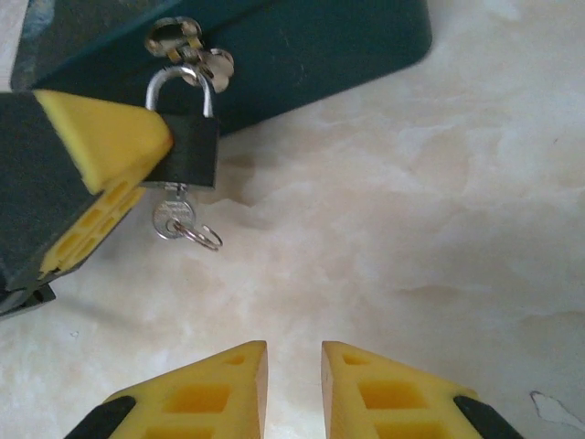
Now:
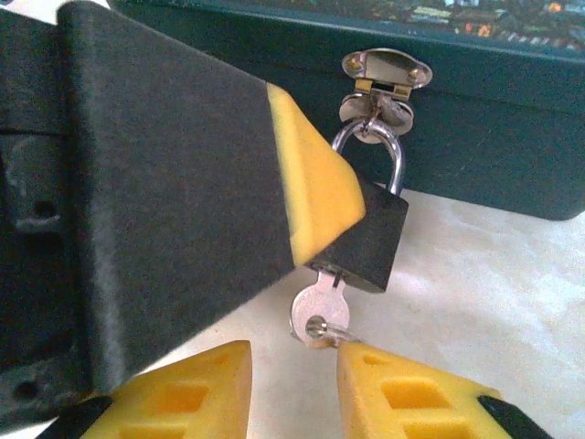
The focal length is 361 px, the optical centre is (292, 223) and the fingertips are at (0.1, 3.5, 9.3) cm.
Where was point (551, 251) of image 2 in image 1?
[402, 110]
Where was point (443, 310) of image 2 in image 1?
[330, 196]
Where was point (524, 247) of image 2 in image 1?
[381, 118]
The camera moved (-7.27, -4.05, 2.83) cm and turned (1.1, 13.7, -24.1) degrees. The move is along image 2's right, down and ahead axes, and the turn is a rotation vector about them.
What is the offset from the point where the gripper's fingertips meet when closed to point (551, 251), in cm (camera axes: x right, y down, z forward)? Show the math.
In image 1: (402, 110)
Lens distortion: small
Without the rotation = (402, 110) rotated by (-1.1, -13.7, 24.1) degrees = (347, 157)
Shift in x = 347 − 551 = -204 px
Pixels from centre = 347 − 292 = 55 px
Depth = (focal length × move right − pixels from centre × move ahead) / shift = (361 × (-7.27) − 55 × 2.83) / (-204) = (-2624.47 − 155.65) / (-204) = -2780.12 / (-204) = 13.6 cm
Right of the camera = (x − centre x) × depth / focal length = (551 − 292) × 13.6 / 361 = 9.8 cm
Down from the camera = (y − centre y) × depth / focal length = (251 − 223) × 13.6 / 361 = 1.1 cm
From the fingertips = (right, down, depth) − fingertips = (9.8, 1.1, 13.6) − (0.1, 3.5, 9.3) = (9.7, -2.4, 4.3) cm
Between the fingers? no
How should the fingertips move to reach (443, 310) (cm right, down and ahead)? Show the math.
In image 1: (330, 196)
Lens distortion: small
Without the rotation = (330, 196) rotated by (-1.1, -13.7, 24.1) degrees = (252, 203)
Shift in x = 252 − 443 = -191 px
Pixels from centre = 252 − 292 = -40 px
Depth = (focal length × move right − pixels from centre × move ahead) / shift = (361 × (-7.27) − (-40) × 2.83) / (-191) = (-2624.47 − (-113.2)) / (-191) = -2511.27 / (-191) = 13.1 cm
Right of the camera = (x − centre x) × depth / focal length = (443 − 292) × 13.1 / 361 = 5.5 cm
Down from the camera = (y − centre y) × depth / focal length = (310 − 223) × 13.1 / 361 = 3.2 cm
From the fingertips = (right, down, depth) − fingertips = (5.5, 3.2, 13.1) − (0.1, 3.5, 9.3) = (5.4, -0.3, 3.8) cm
Between the fingers? no
